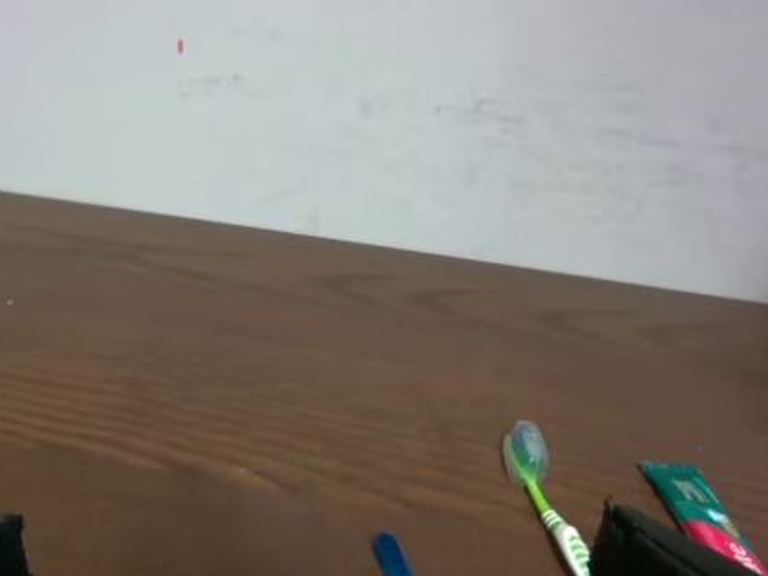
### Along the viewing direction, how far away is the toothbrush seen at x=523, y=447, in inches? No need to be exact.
Roughly 13 in.

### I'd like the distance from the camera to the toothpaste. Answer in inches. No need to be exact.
Roughly 13 in.

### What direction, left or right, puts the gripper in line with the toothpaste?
Right.

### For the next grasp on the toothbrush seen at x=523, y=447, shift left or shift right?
Right.

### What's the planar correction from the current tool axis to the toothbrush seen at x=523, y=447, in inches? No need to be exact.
Right 5 in, down 5 in.

